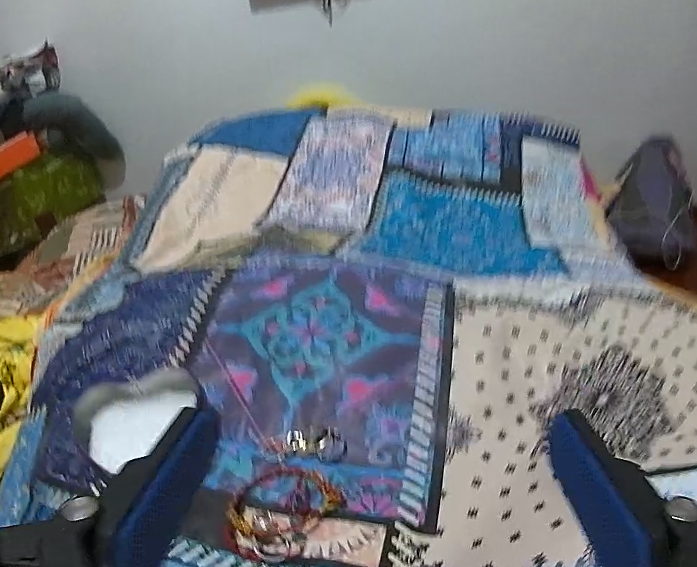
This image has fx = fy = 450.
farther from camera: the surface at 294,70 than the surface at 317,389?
yes
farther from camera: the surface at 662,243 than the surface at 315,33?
no
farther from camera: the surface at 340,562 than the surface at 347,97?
no
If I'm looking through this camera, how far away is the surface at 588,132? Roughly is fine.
1.4 m
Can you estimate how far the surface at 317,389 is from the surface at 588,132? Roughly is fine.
1.5 m
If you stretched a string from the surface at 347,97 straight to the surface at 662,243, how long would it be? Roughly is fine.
1.1 m
